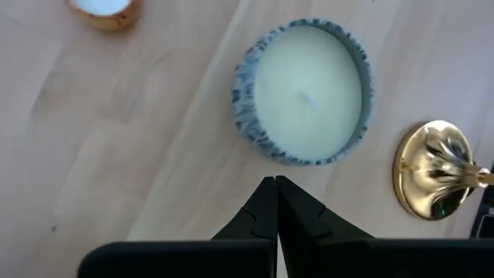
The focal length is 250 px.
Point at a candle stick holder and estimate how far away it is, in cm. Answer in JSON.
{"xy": [438, 176], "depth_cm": 15.6}
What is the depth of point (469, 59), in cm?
17.6
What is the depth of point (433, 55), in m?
0.166
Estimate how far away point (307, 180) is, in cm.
14.2
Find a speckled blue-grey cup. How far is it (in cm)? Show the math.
Position in the image: (248, 123)
Edge pixels: (302, 19), (302, 164)
Span in the image = 164 − 19 = 145 px
Physical span ≈ 5.8 cm
Distance from the camera = focal length × physical span ÷ span in the image = 250 × 5.8 ÷ 145 = 10.0 cm
